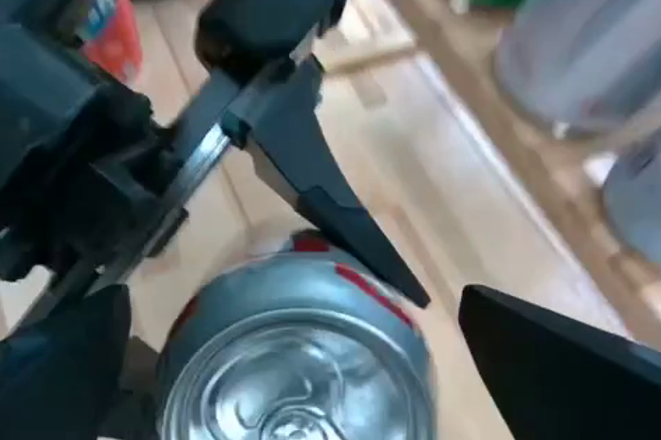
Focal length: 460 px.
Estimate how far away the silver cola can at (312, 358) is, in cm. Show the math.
Actual span: about 5.9 cm
Opposite edges: (161, 358), (429, 358)
Span in pixels = 429 - 161 = 268 px
Depth = focal length * actual span / span in pixels = 460 * 5.9 / 268 = 10.1 cm
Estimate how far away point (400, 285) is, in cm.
13.9
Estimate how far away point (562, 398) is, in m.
0.076
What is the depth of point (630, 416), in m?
0.064
